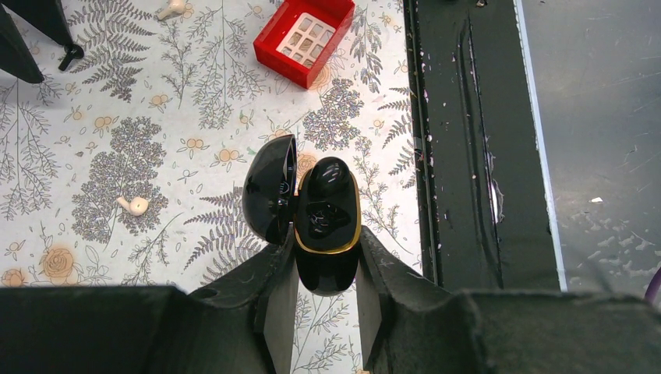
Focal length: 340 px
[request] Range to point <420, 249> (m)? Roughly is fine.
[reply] 0.33 m.
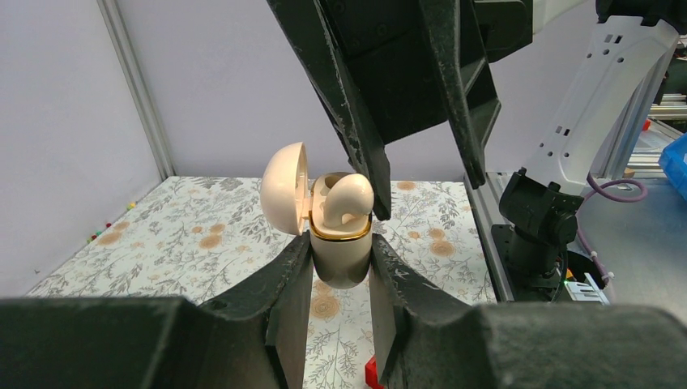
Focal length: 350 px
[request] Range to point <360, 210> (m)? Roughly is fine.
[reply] 0.11 m.
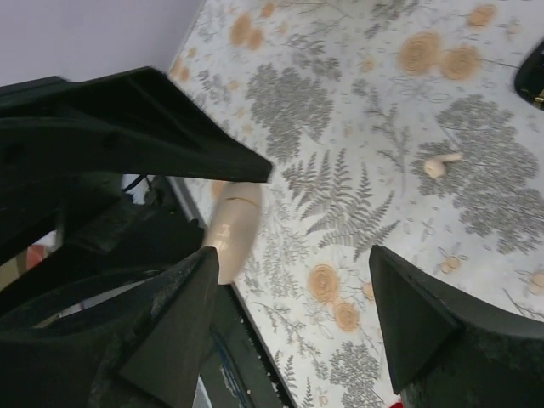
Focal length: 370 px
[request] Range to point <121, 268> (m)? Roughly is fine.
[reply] 0.18 m.
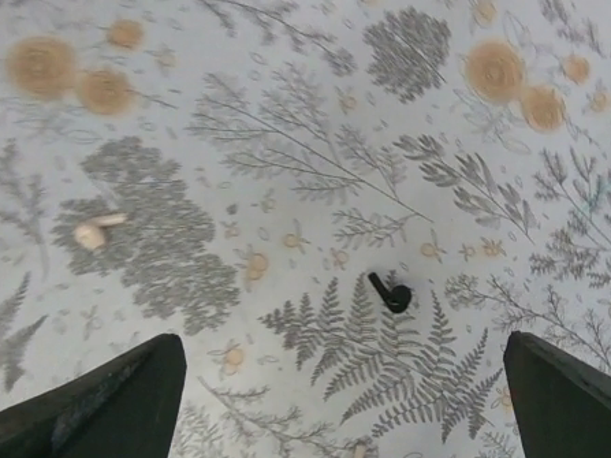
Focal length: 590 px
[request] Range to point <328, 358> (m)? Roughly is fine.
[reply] 0.37 m.
